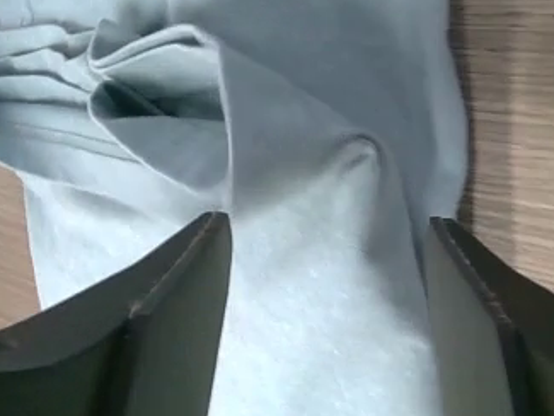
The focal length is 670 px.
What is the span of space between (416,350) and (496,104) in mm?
74

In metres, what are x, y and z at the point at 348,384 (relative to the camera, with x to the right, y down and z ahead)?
(0.023, 0.057, 0.219)

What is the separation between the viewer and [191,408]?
12.1 cm

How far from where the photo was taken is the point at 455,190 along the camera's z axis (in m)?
0.190

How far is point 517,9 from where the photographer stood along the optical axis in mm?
161

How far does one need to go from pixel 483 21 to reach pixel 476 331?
0.327 ft

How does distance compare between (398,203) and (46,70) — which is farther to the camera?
(46,70)

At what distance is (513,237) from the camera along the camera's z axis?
191 mm

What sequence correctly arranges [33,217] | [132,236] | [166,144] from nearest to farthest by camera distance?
1. [166,144]
2. [132,236]
3. [33,217]

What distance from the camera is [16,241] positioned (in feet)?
1.438

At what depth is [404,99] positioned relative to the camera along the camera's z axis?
186 mm

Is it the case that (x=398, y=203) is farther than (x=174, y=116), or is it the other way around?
(x=174, y=116)

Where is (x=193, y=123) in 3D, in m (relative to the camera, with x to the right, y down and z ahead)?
(-0.028, -0.028, 0.225)

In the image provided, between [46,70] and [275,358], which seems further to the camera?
[46,70]

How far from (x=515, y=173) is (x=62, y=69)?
0.633ft

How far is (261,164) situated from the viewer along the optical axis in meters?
0.185

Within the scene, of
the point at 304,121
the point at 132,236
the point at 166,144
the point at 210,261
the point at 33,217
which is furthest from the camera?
the point at 33,217

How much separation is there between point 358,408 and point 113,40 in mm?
158

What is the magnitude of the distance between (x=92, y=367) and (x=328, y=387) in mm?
163

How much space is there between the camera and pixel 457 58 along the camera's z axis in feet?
0.586

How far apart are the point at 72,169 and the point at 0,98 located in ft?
0.216

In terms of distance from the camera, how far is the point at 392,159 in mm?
182

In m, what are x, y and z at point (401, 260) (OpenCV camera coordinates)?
(0.036, 0.015, 0.190)
